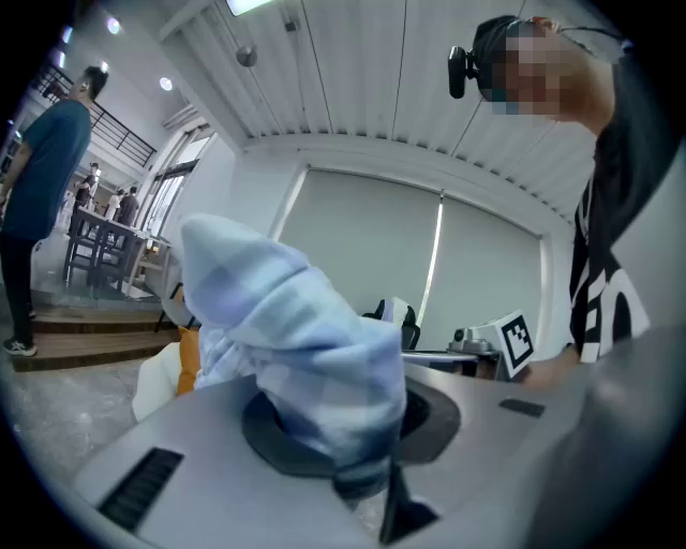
Question: Tell me which of the point at 314,396 and the point at 338,188 is more distant from the lens.
Answer: point at 338,188

Question: What's the additional depth of the point at 313,194 compared with the point at 461,283, in metres?
Answer: 0.30

Question: How far does the point at 295,134 lie from the point of view of this shot, in metres?
Answer: 1.70

Question: From the viewpoint of this shot, is the point at 366,222 under 4 m away?
Answer: yes

Question: I need to know if the point at 218,194 is closer than 3 m to the camera.
Answer: yes

Question: How far would I have to move to get from the point at 295,134 to the point at 313,194 in a straight line, in metres?
Answer: 0.93

Question: Measure how far the point at 461,283 and the point at 314,396 are from each other. (Unit: metres)
Answer: 1.97

